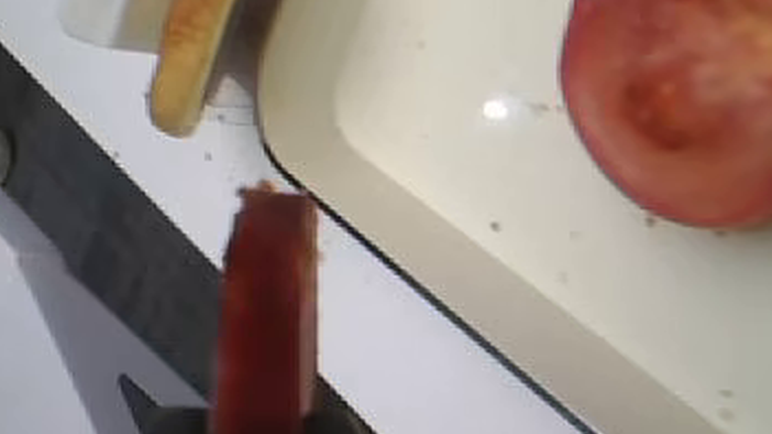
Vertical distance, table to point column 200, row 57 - 0.06 m
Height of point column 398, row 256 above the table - 0.02 m
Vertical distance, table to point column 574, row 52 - 0.03 m
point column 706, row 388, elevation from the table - 0.00 m
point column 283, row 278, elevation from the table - 0.16 m
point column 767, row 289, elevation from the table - 0.00 m
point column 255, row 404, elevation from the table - 0.17 m
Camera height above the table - 0.24 m
